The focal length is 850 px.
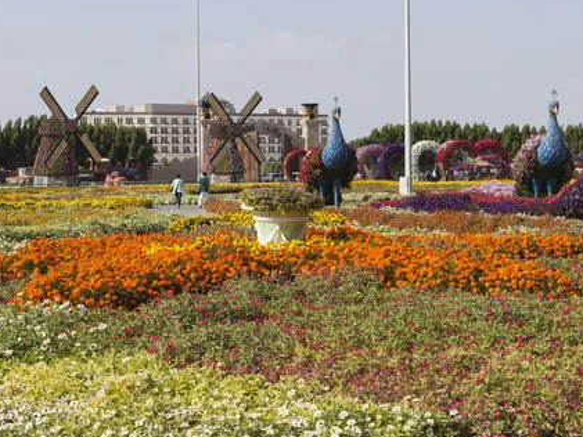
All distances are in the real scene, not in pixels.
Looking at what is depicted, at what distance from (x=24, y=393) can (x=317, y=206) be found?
754cm

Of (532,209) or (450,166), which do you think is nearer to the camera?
(532,209)

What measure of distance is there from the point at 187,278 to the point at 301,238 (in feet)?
12.5

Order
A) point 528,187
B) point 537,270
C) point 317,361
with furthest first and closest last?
point 528,187
point 537,270
point 317,361

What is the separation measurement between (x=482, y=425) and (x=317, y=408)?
87 centimetres

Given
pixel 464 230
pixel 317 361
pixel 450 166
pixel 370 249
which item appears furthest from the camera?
pixel 450 166

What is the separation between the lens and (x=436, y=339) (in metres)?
6.43

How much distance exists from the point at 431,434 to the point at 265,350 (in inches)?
85.0

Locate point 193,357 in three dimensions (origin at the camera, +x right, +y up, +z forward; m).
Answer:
(-0.72, -1.02, 6.23)

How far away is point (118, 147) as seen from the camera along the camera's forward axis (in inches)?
2819

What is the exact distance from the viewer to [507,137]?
6621 cm

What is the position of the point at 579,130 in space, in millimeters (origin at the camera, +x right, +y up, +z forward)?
(22649, 6915, 66479)

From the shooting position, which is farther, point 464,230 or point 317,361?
point 464,230

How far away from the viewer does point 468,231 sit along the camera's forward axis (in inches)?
604

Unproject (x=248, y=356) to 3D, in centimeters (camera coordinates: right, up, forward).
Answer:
(-30, -97, 602)

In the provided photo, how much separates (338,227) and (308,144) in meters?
41.0

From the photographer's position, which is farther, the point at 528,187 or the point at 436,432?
the point at 528,187

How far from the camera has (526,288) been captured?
8.31 metres

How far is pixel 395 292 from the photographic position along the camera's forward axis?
8.30m

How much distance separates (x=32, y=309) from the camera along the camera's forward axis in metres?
7.98

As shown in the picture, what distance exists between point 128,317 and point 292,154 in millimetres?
47369

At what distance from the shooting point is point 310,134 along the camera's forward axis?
54406mm

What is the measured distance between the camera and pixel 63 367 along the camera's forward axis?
6009mm
